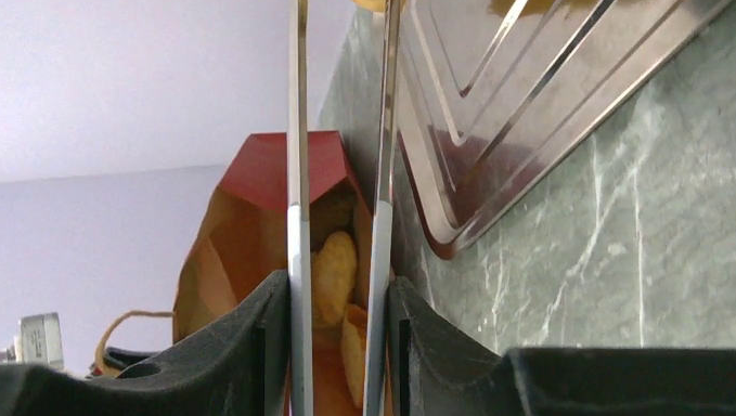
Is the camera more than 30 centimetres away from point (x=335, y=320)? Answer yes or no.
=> yes
